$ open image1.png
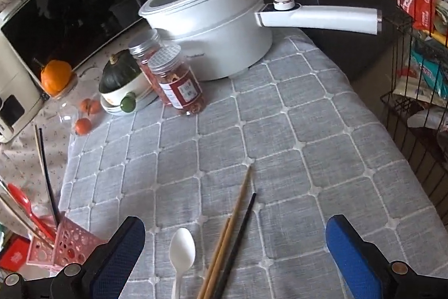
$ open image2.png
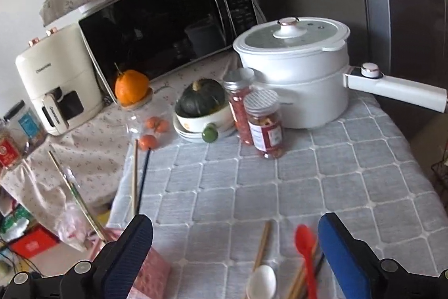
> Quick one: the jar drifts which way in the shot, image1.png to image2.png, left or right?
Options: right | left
right
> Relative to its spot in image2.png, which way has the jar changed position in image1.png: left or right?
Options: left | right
left
